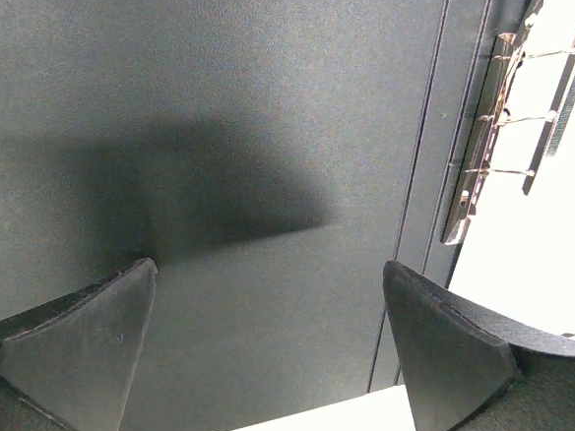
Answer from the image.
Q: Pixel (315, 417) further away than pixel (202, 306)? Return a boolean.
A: True
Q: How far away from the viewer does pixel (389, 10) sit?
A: 5.4 inches
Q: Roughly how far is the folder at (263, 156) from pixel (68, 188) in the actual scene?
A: 2.7 inches
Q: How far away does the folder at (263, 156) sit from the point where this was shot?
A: 5.8 inches
